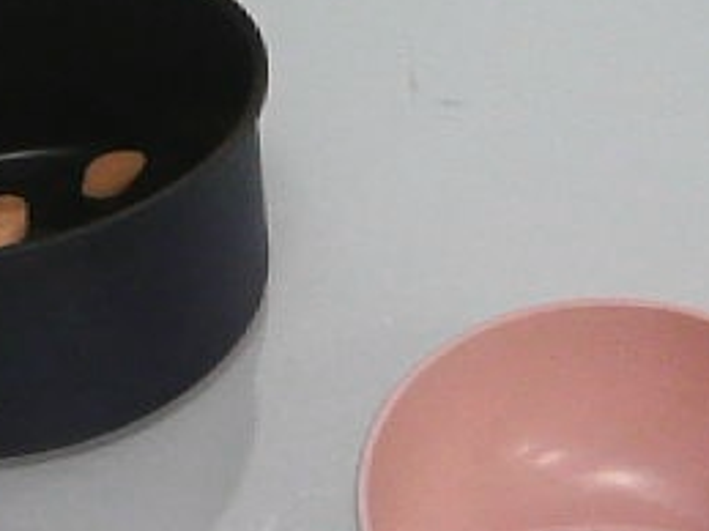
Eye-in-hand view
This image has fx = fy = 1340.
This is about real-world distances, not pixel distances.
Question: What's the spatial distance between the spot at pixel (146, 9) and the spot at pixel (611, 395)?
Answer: 0.214 meters

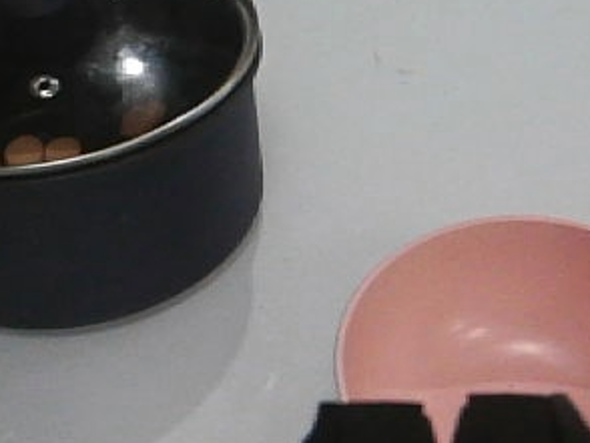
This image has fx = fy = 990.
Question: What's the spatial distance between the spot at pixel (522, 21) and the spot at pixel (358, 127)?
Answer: 0.148 meters

